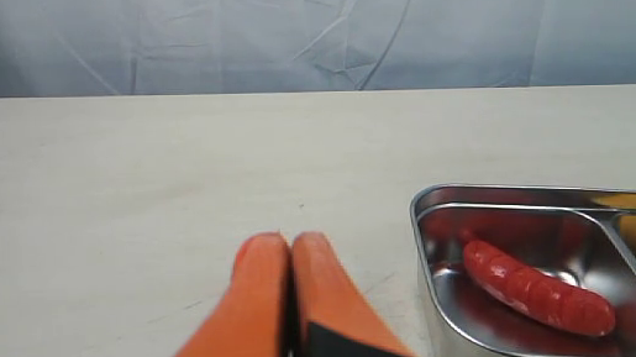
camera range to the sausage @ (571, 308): 37.2 cm
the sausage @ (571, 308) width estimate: 2.9 cm
